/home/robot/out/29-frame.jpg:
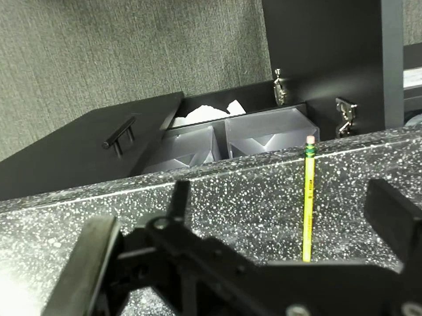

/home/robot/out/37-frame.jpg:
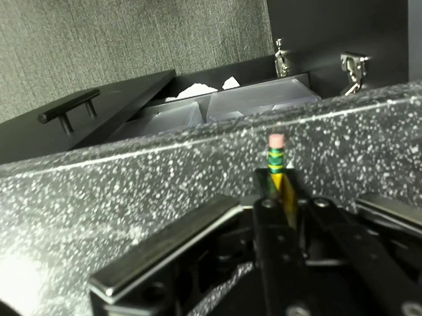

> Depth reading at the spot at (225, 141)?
about 8.1 in
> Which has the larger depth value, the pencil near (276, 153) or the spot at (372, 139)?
the spot at (372, 139)
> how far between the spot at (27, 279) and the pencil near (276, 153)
about 8.8 in
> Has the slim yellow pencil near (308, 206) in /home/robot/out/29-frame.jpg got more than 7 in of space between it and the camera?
yes
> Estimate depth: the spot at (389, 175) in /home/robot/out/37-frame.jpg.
about 8.1 in
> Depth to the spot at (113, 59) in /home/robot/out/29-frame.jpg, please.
about 44.0 in
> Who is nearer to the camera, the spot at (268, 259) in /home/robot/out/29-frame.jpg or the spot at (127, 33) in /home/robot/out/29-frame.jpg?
the spot at (268, 259) in /home/robot/out/29-frame.jpg
